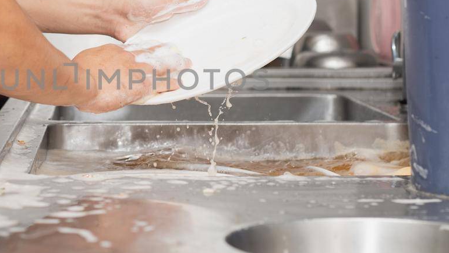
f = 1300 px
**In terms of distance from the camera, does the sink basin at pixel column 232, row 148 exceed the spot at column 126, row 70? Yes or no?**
yes

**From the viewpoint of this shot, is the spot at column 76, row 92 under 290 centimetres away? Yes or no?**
yes

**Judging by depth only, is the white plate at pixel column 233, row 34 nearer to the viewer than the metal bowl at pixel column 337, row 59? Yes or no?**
yes

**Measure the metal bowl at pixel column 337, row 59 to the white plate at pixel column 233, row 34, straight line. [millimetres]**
808

